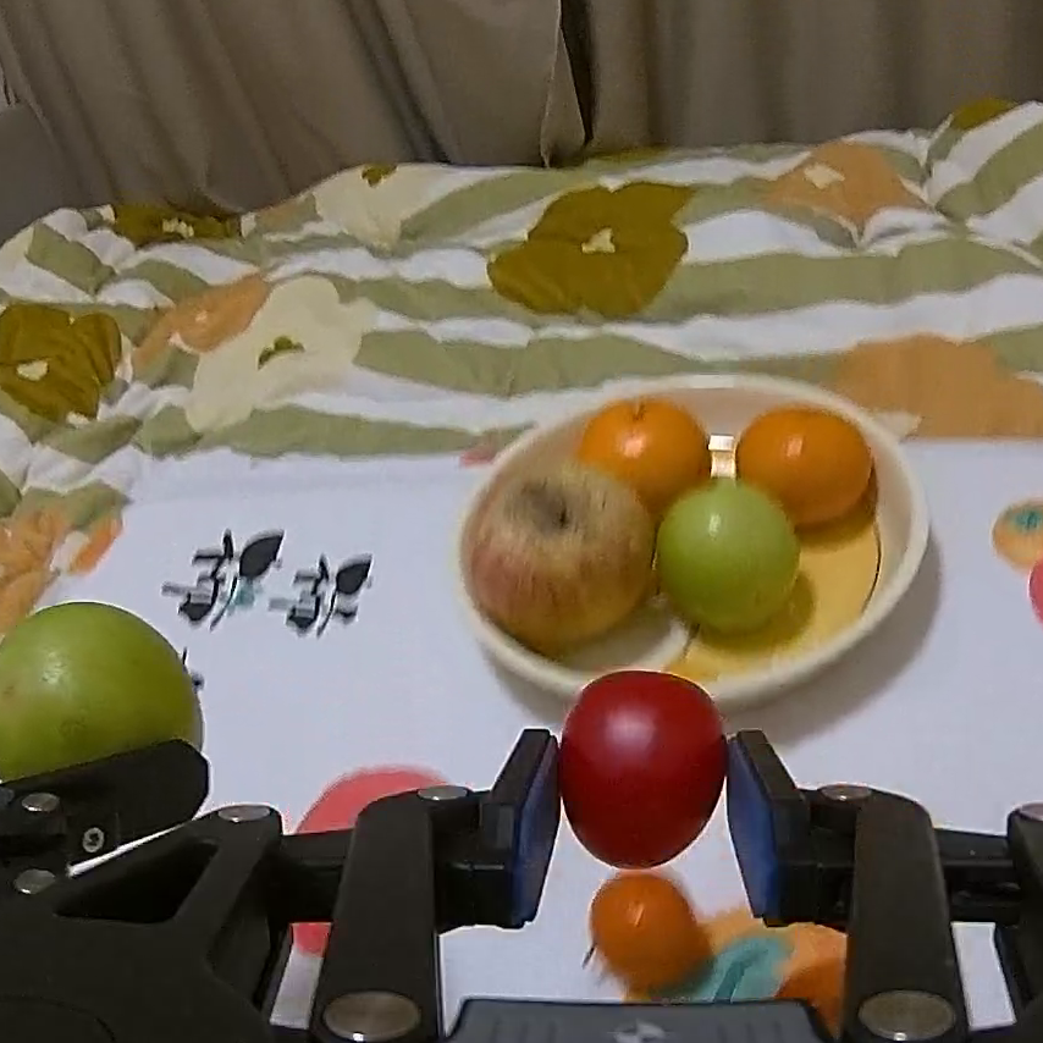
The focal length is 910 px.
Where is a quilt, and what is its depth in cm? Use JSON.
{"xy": [623, 299], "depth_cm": 95.2}
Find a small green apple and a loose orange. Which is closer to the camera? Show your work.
Small green apple: pixel (727, 562), depth ≈ 33.2 cm
Loose orange: pixel (647, 928), depth ≈ 24.5 cm
Depths: 24.5 < 33.2
Closer: loose orange
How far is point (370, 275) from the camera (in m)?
1.10
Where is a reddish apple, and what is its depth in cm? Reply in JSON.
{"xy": [558, 556], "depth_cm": 32.3}
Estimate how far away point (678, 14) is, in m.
1.20
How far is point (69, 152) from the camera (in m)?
1.44
